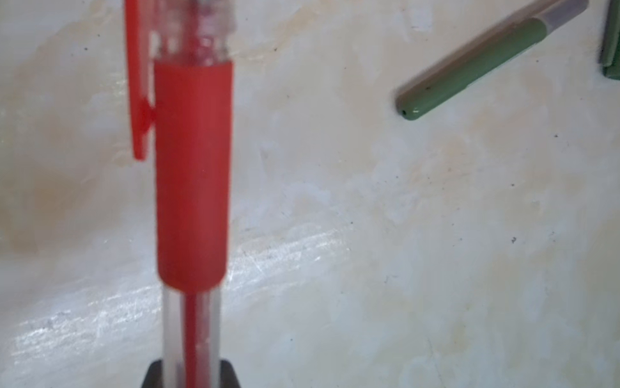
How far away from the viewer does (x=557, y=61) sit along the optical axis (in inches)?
9.98

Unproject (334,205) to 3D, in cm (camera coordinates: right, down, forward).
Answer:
(0.9, 0.4, 20.0)

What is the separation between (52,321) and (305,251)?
4.16 inches

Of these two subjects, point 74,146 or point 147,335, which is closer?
point 74,146

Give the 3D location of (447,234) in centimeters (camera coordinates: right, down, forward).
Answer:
(6.1, 1.6, 23.5)

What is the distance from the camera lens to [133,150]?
14.9 centimetres

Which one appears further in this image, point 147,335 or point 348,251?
point 348,251

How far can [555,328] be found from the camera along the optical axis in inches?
11.19

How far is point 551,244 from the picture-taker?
0.894 feet

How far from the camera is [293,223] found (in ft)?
0.626

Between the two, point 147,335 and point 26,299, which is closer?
point 26,299

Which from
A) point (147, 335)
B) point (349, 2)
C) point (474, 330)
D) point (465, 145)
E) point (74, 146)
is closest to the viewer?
point (74, 146)

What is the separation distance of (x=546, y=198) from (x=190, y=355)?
24.2 centimetres

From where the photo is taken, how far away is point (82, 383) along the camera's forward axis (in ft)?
0.509

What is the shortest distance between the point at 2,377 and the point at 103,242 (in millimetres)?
57

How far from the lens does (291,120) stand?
0.596 ft

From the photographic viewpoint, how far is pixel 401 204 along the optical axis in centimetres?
21.8

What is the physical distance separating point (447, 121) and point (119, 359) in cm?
17.5

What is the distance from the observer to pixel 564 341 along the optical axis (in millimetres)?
290

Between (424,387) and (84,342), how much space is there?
165 millimetres

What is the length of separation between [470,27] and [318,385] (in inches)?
6.63

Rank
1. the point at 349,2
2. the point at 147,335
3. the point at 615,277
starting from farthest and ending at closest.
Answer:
the point at 615,277, the point at 349,2, the point at 147,335

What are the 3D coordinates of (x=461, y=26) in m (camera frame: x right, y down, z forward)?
(0.067, -0.074, 0.219)
